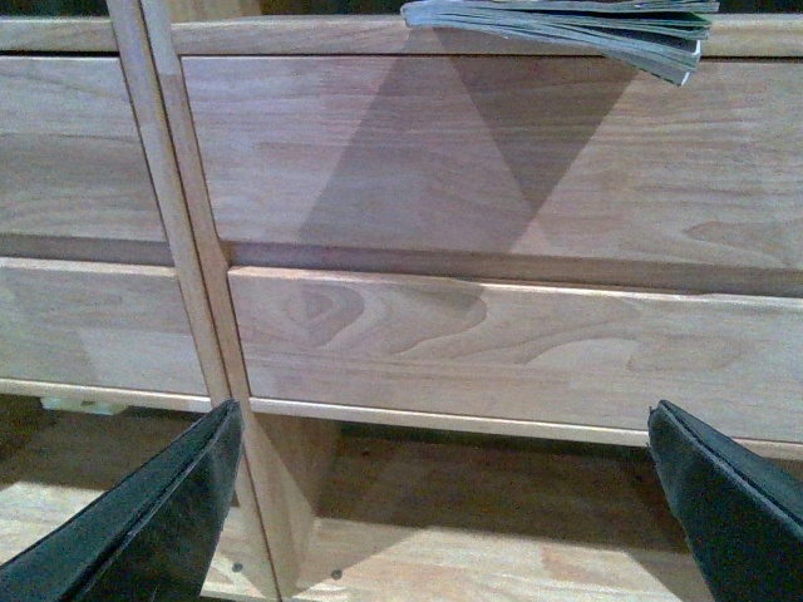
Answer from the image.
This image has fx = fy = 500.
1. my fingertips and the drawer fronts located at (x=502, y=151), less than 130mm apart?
No
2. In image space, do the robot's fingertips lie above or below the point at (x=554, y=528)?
Above
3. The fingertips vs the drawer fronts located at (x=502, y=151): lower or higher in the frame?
Lower
